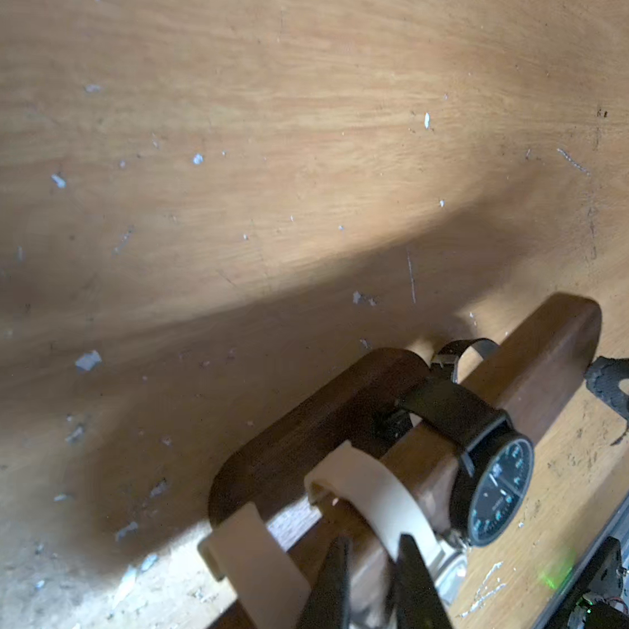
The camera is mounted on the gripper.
> Would moving the gripper 2 cm in its pointing direction leave it still before the black watch near column 496, row 455? Return a boolean.
True
> Left or right: which way must the jaws travel to line up with the black watch near column 496, row 455?
right
